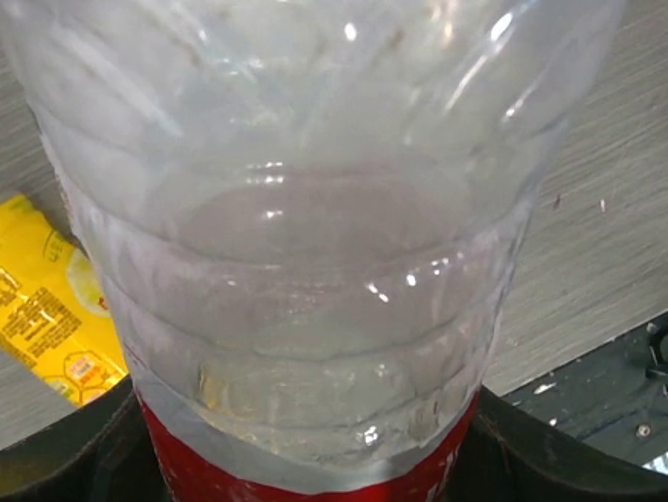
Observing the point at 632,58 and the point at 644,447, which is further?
the point at 644,447

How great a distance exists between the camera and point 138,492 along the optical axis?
97 millimetres

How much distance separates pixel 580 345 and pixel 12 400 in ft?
1.28

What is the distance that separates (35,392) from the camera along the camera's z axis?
370mm

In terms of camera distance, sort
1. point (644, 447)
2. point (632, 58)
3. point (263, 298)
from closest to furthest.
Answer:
point (263, 298)
point (632, 58)
point (644, 447)

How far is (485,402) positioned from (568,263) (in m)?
0.35

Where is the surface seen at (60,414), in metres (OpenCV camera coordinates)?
(-0.177, 0.105, 0.374)

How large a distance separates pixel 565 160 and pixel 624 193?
52 mm

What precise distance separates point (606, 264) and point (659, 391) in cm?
11.0

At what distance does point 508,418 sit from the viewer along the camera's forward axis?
9.8cm

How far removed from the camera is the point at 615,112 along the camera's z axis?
0.42 metres

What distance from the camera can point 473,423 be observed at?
0.10 m

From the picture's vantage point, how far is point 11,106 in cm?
35.2

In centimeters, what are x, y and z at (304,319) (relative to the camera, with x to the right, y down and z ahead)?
(-0.3, 0.6, 5.5)

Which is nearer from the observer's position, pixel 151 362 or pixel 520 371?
pixel 151 362

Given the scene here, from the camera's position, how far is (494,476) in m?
0.08

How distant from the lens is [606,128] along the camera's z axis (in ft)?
1.39

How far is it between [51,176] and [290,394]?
1.155 feet

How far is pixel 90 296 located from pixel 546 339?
0.31 metres

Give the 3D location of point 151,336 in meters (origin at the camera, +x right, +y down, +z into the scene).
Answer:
(-0.017, 0.008, 0.057)

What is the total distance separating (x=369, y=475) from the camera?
0.06 metres

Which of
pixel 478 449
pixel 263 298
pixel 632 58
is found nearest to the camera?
pixel 263 298

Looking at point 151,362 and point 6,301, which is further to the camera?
point 6,301
